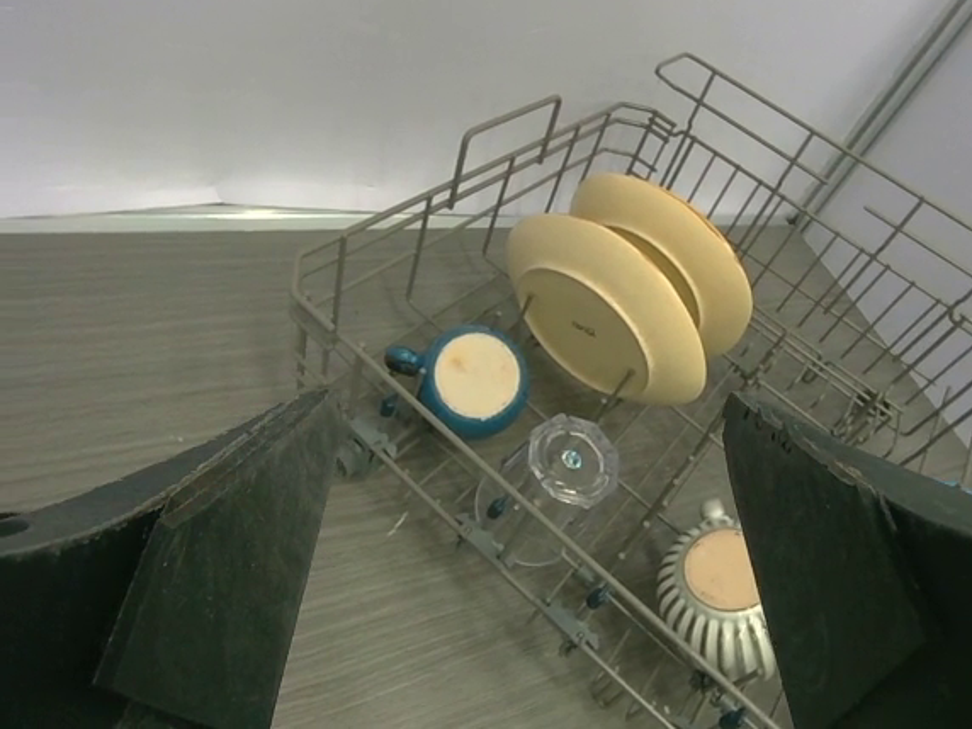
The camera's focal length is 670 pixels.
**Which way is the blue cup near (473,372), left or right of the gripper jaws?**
left

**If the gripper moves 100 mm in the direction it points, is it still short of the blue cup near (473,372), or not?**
yes

